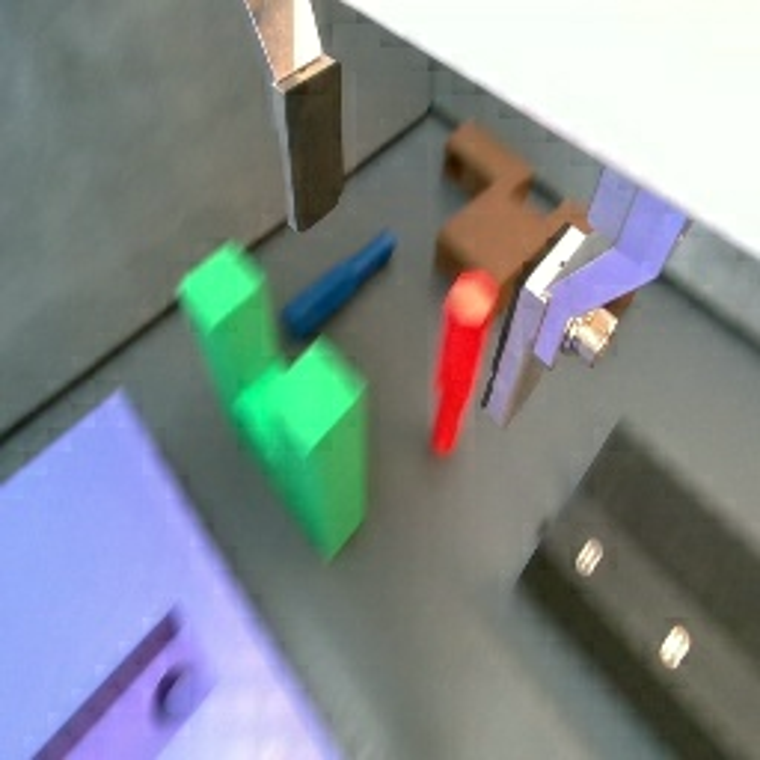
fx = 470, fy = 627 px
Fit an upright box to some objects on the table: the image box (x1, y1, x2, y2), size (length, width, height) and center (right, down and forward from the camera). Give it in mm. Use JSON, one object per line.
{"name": "green block", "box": [235, 338, 368, 558], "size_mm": [70, 36, 99], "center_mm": [-42, 25, 245]}
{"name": "red peg", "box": [430, 270, 499, 454], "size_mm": [98, 22, 99], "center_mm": [60, -26, 284]}
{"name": "green block", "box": [178, 243, 279, 410], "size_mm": [36, 34, 99], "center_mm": [-78, -4, 266]}

